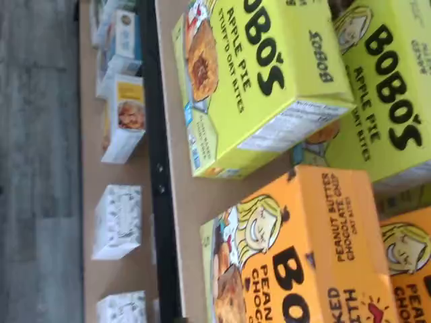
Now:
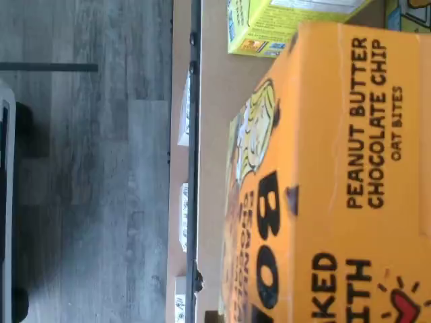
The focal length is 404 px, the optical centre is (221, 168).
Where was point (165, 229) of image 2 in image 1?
out of view
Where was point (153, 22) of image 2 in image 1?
[61, 145]
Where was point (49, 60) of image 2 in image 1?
out of view
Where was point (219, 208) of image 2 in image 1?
[200, 295]
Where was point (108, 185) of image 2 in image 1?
[14, 311]
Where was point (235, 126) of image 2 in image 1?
[213, 228]
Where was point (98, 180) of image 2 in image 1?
[3, 307]
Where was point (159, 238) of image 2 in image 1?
out of view
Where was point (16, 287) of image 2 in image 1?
out of view
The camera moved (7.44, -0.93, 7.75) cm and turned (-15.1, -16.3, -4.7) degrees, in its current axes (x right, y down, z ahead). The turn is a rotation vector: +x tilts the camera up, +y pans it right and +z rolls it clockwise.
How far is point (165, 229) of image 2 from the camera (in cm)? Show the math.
Same point in image 1: out of view, so can't triangulate
Depth by eye ≈ 95.2 cm
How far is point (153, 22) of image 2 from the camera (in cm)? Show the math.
Same point in image 1: (61, 145)
Lens distortion: small
Without the rotation = (61, 145) rotated by (15.1, 16.3, 4.7) degrees = (186, 30)
Parallax in x = 186 − 153 = 33 px
Pixels from centre = 186 − 221 = -35 px
Depth = (focal length × move right − pixels from centre × move ahead) ÷ parallax = (404 × 7.44 − (-35) × 7.75) ÷ 33 = (3005.76 − (-271.25)) ÷ 33 = 3277.01 ÷ 33 = 99.3 cm
